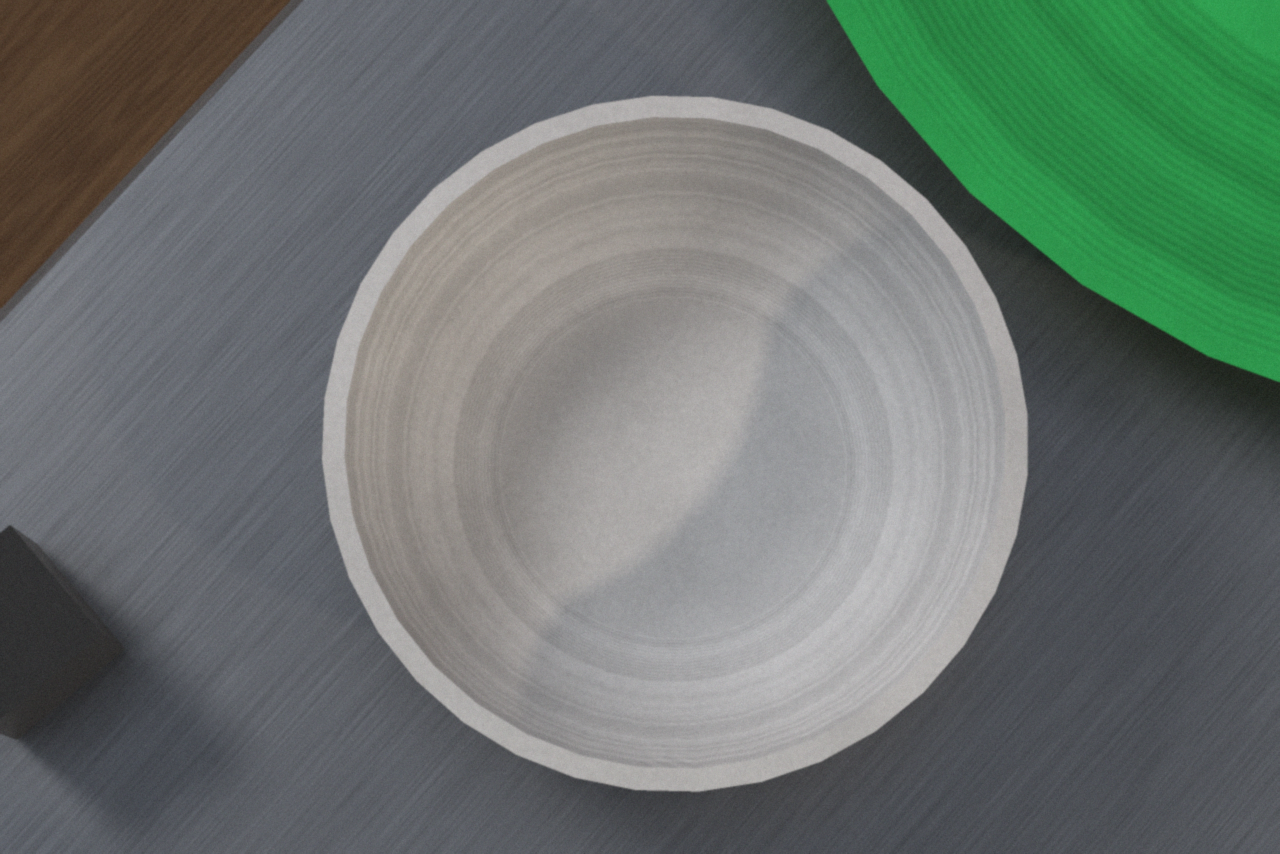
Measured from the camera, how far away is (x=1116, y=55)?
44.2 cm

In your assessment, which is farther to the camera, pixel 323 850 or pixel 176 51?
pixel 176 51

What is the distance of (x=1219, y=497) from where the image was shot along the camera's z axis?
1.445 ft

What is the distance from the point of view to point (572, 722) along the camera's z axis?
0.417 meters

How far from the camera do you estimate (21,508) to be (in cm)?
44.0

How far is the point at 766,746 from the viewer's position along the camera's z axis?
410 mm

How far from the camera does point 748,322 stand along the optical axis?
0.441 m

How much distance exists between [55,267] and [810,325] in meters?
0.109

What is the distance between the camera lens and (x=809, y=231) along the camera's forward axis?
0.432 m

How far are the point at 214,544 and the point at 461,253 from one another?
5.6 centimetres

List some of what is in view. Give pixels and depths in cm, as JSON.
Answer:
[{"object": "bowl", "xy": [675, 443], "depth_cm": 43.8}]

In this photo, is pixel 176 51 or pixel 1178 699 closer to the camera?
pixel 1178 699

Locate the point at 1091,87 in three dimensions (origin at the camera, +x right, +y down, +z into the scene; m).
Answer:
(0.064, -0.048, 0.438)

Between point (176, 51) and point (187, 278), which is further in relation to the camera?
point (176, 51)

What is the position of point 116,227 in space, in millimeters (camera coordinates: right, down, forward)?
(-76, -29, 447)

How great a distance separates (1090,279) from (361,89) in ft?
0.361

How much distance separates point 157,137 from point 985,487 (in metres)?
1.030

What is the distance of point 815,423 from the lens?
0.438 m
